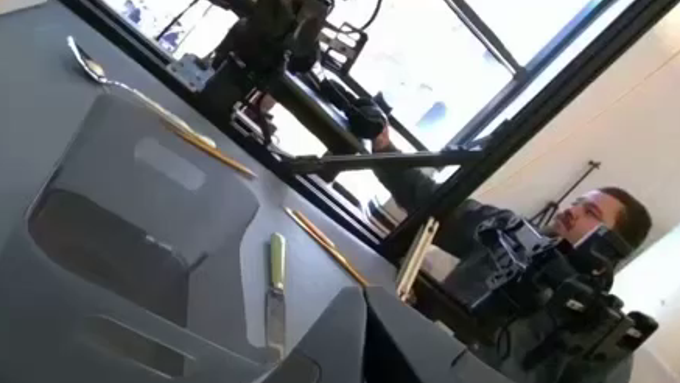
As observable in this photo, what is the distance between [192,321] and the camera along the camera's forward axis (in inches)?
14.24

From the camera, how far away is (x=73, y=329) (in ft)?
0.71

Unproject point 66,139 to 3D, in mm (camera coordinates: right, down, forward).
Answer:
(-233, -44, 418)

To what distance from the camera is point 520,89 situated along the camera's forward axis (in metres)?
3.57

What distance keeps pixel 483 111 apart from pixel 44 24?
3.34m

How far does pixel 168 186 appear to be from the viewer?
0.39 meters

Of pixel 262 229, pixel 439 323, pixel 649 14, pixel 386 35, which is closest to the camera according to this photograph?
pixel 262 229

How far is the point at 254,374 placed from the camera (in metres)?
0.25

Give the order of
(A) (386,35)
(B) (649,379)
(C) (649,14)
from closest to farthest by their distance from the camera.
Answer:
1. (C) (649,14)
2. (B) (649,379)
3. (A) (386,35)

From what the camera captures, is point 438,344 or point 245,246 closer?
point 438,344

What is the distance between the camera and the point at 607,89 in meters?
3.36

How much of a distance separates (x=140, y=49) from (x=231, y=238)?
42.6 centimetres

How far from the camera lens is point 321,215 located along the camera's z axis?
0.76 m

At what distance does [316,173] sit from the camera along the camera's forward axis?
2.593ft

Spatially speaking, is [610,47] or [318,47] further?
[610,47]

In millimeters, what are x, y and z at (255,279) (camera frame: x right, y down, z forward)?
(-81, 85, 477)

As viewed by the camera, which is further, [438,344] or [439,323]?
[439,323]

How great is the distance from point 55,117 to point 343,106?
89.7cm

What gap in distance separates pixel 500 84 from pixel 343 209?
3014 mm

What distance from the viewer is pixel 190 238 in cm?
40.9

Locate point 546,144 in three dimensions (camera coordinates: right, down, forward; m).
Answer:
(1.385, -0.314, 3.478)

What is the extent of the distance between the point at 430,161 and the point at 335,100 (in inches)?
20.96

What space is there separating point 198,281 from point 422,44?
10.598 ft
